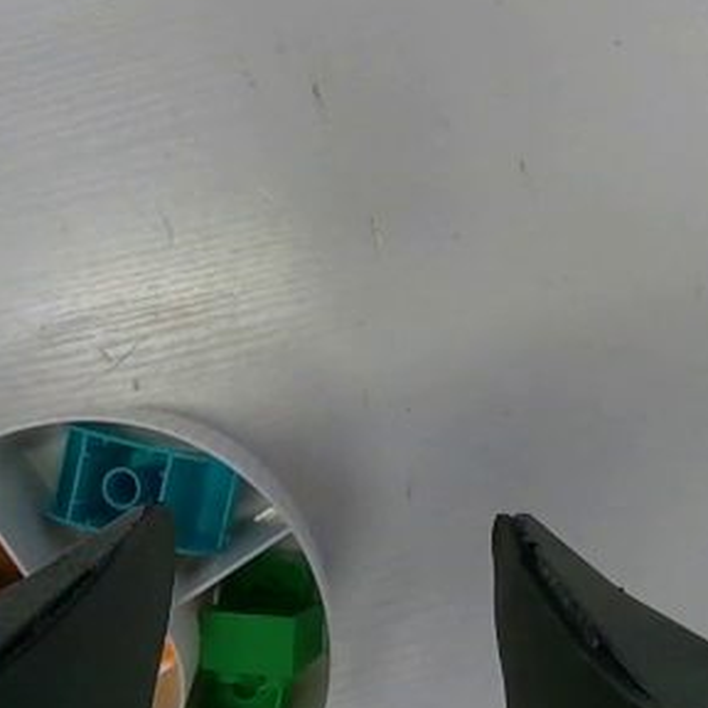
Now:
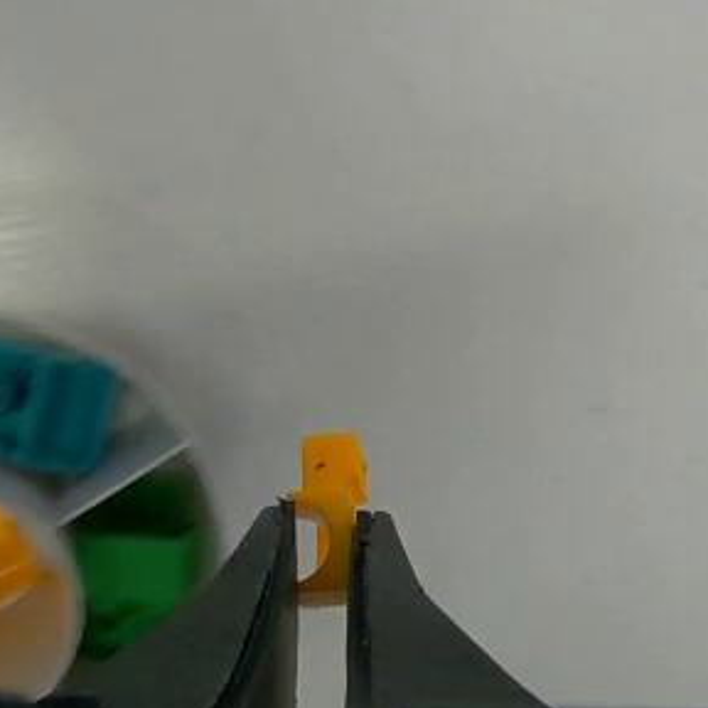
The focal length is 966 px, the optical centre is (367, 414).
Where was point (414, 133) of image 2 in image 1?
[534, 215]
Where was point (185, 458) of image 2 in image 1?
[295, 541]
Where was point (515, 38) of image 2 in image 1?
[633, 111]
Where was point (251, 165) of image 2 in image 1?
[376, 260]
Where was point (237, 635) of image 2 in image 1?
on the gripper
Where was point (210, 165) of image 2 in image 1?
[337, 264]
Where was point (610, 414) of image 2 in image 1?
out of view
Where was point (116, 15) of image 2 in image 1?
[248, 139]
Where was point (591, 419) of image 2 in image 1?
out of view
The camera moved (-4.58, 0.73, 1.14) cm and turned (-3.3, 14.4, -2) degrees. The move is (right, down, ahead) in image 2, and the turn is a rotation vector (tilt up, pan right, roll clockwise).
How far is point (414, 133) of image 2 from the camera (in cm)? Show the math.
Same point in image 1: (534, 215)
Lens distortion: small
Corrected for the turn = (534, 215) rotated by (3.3, -14.4, 2) degrees = (298, 161)
Shift in x = 298 - 414 = -116 px
Pixels from centre = 298 - 367 = -69 px
Depth = (focal length * move right - pixels from centre * move ahead) / shift = (966 * (-4.58) - (-69) * 1.14) / (-116) = (-4424.28 - (-78.66)) / (-116) = -4345.62 / (-116) = 37.5 cm
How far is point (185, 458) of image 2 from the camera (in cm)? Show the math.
Same point in image 1: (295, 541)
Lens distortion: small
Corrected for the turn = (295, 541) rotated by (3.3, -14.4, 2) degrees = (38, 483)
Shift in x = 38 - 185 = -147 px
Pixels from centre = 38 - 367 = -329 px
Depth = (focal length * move right - pixels from centre * move ahead) / shift = (966 * (-4.58) - (-329) * 1.14) / (-147) = (-4424.28 - (-375.06)) / (-147) = -4049.22 / (-147) = 27.5 cm
